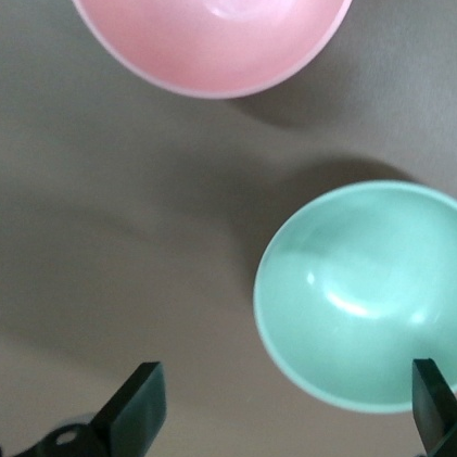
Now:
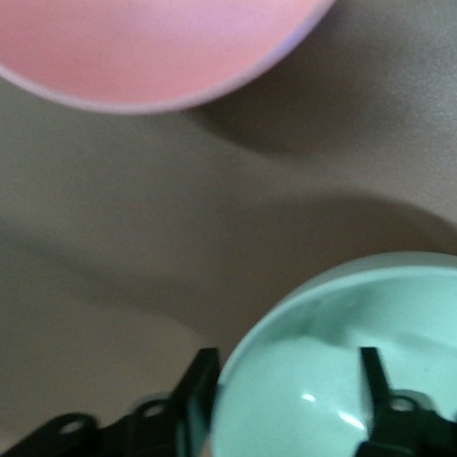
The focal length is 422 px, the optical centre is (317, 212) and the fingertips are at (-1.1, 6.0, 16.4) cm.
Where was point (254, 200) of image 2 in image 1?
[273, 158]
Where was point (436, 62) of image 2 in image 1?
[390, 68]
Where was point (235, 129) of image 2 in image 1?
[262, 112]
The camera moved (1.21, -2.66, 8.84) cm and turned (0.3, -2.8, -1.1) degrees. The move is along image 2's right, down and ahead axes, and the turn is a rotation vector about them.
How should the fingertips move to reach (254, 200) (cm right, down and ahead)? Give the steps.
In image 1: (273, 158)
Lens distortion: small
Without the rotation = (273, 158) rotated by (-0.3, 2.8, 1.1) degrees = (295, 160)
Shift in x = 295 - 254 = 41 px
Pixels from centre = 295 - 317 = -22 px
Depth = (focal length * move right - pixels from centre * move ahead) / shift = (422 * 1.21 - (-22) * 8.84) / 41 = (510.62 - (-194.48)) / 41 = 705.1 / 41 = 17.2 cm
Right of the camera = (x - centre x) * depth / focal length = (254 - 317) * 17.2 / 422 = -2.6 cm
Down from the camera = (y - centre y) * depth / focal length = (200 - 212) * 17.2 / 422 = -0.5 cm
Offset = (right, down, depth) - fingertips = (-2.6, -0.5, 17.2) - (-1.1, 6.0, 16.4) = (-1.5, -6.5, 0.8) cm
Between the fingers? no
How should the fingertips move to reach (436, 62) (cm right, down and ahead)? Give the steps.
In image 1: (390, 68)
Lens distortion: small
Without the rotation = (390, 68) rotated by (-0.3, 2.8, 1.1) degrees = (414, 71)
Shift in x = 414 - 436 = -22 px
Pixels from centre = 414 - 317 = 97 px
Depth = (focal length * move right - pixels from centre * move ahead) / shift = (422 * 1.21 - 97 * 8.84) / (-22) = (510.62 - 857.48) / (-22) = -346.86 / (-22) = 15.8 cm
Right of the camera = (x - centre x) * depth / focal length = (436 - 317) * 15.8 / 422 = 4.5 cm
Down from the camera = (y - centre y) * depth / focal length = (62 - 212) * 15.8 / 422 = -5.6 cm
Offset = (right, down, depth) - fingertips = (4.5, -5.6, 15.8) - (-1.1, 6.0, 16.4) = (5.6, -11.6, -0.6) cm
Between the fingers? no
